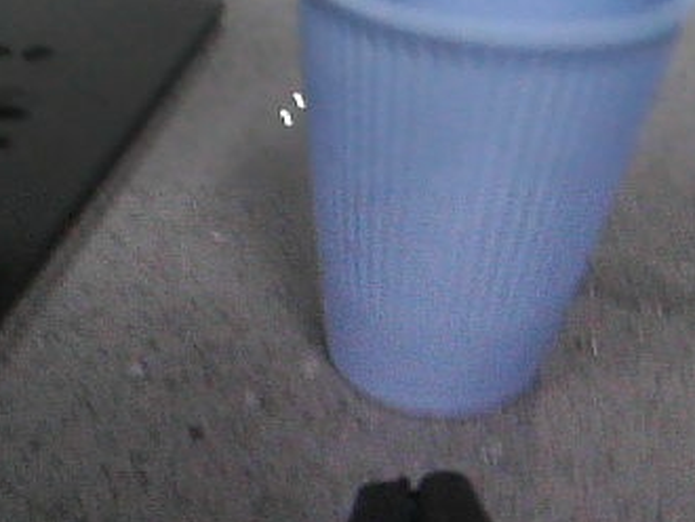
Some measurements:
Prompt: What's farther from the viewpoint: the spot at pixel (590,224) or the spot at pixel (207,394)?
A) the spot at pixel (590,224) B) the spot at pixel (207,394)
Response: B) the spot at pixel (207,394)

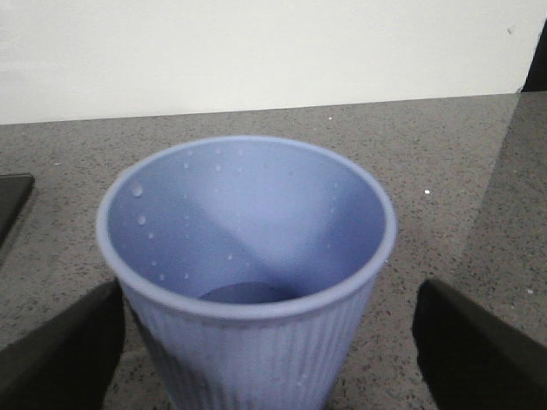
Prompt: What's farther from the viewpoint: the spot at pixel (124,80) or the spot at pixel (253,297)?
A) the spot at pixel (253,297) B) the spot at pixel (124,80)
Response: B) the spot at pixel (124,80)

